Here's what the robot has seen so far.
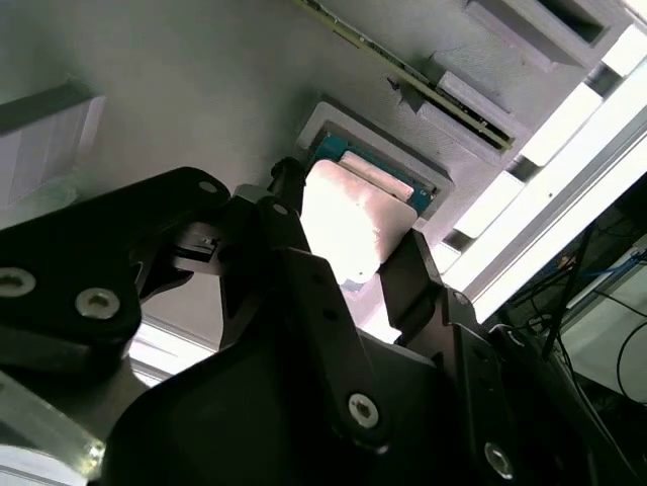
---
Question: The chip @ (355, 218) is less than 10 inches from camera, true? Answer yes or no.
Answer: yes

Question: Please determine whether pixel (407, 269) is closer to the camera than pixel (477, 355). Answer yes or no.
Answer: no

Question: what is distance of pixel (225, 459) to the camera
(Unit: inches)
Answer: 2.2

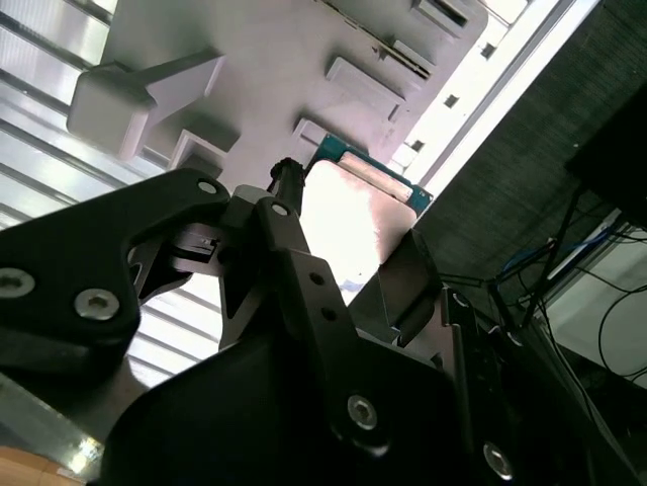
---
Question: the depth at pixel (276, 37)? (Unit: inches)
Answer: 10.7

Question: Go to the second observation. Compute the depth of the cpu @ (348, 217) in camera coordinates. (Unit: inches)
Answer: 5.8

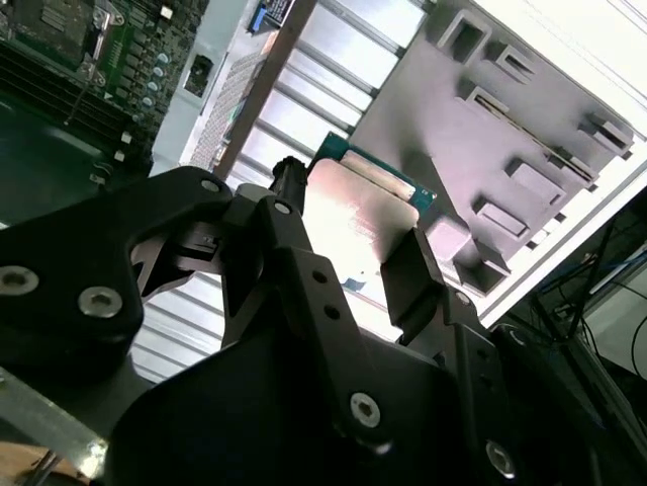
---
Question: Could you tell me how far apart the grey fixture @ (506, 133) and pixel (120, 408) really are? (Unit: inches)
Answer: 15.1

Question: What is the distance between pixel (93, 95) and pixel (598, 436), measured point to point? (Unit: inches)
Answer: 16.4

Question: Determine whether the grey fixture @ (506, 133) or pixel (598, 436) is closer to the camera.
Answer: pixel (598, 436)

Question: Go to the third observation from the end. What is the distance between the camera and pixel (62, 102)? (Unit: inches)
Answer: 5.2

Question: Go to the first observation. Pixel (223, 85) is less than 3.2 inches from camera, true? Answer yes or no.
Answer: no

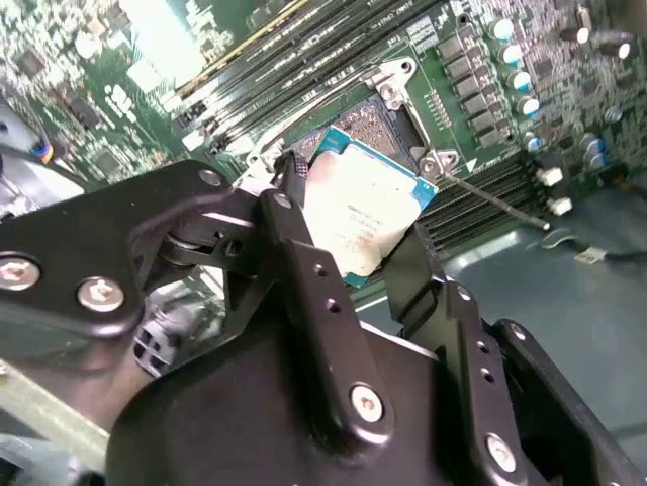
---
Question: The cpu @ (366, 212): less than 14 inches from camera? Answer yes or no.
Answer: yes

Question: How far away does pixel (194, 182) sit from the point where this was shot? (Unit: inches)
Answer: 4.0

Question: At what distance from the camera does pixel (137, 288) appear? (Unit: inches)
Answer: 2.7

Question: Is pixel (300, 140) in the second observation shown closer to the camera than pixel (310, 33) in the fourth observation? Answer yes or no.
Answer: no

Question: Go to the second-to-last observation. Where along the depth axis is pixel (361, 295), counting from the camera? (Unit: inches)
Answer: 18.6

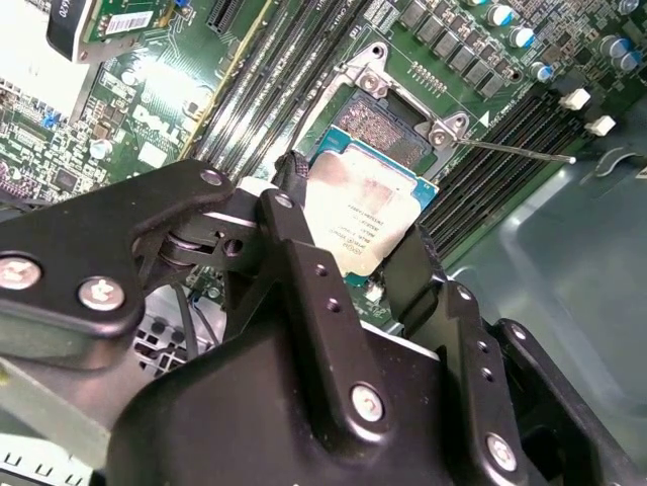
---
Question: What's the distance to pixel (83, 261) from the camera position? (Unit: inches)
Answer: 2.6

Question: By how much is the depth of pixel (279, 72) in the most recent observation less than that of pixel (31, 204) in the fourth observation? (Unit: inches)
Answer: 2.6

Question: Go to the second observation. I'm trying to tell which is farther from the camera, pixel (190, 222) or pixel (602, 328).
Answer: pixel (602, 328)

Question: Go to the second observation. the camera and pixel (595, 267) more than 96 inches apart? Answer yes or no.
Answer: no

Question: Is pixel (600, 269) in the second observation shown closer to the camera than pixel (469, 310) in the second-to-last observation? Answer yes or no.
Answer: no

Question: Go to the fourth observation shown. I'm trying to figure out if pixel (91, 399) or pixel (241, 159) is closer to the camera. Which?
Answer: pixel (91, 399)

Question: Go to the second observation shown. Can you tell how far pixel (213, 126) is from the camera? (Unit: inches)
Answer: 11.8

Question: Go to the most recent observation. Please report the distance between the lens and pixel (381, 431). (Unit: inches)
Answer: 2.4

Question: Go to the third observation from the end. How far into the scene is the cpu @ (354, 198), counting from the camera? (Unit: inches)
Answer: 5.7

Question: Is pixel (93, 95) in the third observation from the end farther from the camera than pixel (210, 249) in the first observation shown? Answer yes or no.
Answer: yes

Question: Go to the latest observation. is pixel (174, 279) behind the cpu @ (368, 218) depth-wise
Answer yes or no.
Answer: no

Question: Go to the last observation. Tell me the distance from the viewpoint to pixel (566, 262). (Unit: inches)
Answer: 7.5

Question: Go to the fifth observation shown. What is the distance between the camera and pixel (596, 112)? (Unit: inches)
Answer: 7.4

